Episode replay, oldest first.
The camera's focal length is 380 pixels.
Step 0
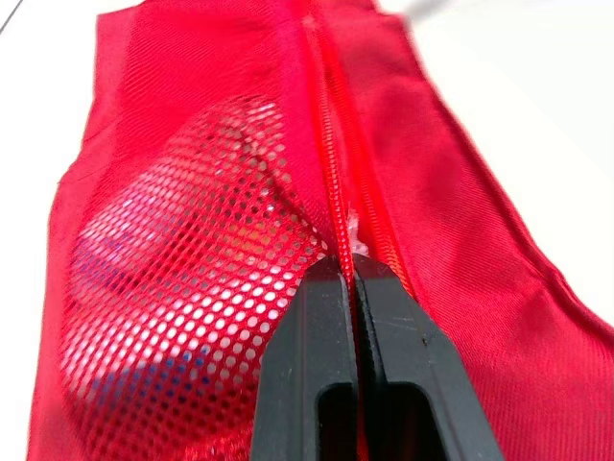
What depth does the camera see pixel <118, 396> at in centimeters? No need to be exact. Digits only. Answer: 10
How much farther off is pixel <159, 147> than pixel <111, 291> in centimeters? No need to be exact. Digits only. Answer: 3
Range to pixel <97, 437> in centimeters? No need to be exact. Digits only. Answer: 10
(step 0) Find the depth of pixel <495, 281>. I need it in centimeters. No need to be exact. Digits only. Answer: 10
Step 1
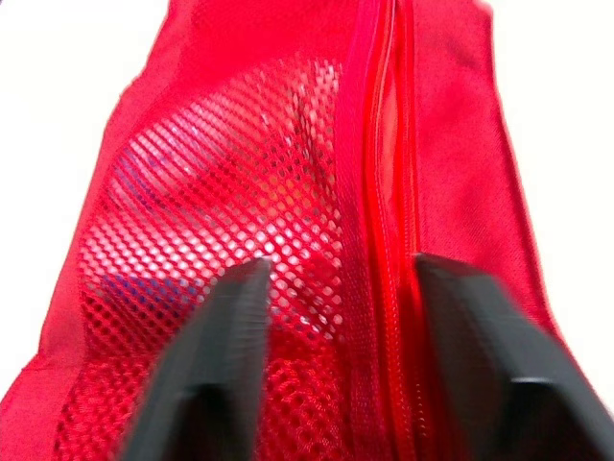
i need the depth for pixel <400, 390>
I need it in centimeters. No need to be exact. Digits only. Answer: 8
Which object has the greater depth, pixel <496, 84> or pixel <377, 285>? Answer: pixel <496, 84>
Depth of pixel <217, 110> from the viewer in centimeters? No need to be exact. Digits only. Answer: 14
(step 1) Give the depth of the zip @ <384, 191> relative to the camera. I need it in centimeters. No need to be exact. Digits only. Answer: 11
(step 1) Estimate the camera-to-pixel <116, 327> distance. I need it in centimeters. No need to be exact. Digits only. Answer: 12
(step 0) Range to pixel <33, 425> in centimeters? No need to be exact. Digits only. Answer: 12
